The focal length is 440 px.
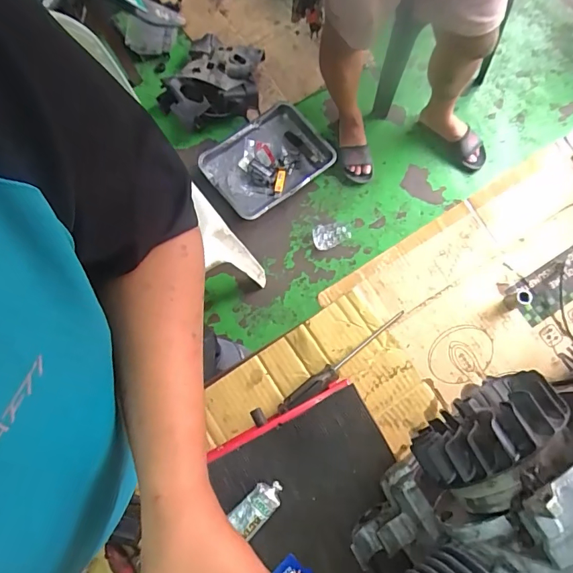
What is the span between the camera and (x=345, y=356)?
0.66 m

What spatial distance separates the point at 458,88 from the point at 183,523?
4.507ft

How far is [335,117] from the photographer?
1.54 metres

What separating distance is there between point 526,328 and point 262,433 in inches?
17.84

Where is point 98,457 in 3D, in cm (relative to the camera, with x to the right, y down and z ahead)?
(-13.5, 12.3, 31.4)

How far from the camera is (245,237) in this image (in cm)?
143.8

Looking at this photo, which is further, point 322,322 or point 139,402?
point 322,322

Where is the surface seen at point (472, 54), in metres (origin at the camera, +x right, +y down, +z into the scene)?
(0.470, -0.585, 1.100)

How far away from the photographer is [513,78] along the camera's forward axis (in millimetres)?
1651

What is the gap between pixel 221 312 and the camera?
1421 millimetres

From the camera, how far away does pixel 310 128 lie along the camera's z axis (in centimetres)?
156.5

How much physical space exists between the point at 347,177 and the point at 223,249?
2.067 feet

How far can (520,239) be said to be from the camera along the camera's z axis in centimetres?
71.0

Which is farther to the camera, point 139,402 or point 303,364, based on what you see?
point 303,364

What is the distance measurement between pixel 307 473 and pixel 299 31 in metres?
1.70

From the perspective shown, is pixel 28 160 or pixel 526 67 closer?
pixel 28 160

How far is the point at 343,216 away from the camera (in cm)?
151.1

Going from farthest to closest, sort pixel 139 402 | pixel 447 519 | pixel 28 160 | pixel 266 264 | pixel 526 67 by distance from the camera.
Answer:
pixel 526 67 > pixel 266 264 > pixel 447 519 > pixel 139 402 > pixel 28 160

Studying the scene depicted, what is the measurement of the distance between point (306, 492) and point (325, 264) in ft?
3.30

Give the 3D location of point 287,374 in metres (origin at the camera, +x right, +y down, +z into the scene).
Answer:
(0.002, 0.135, 0.668)

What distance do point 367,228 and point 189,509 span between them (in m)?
1.27

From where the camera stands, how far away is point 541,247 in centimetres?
70.6

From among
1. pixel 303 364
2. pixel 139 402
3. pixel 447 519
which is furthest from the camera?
pixel 303 364
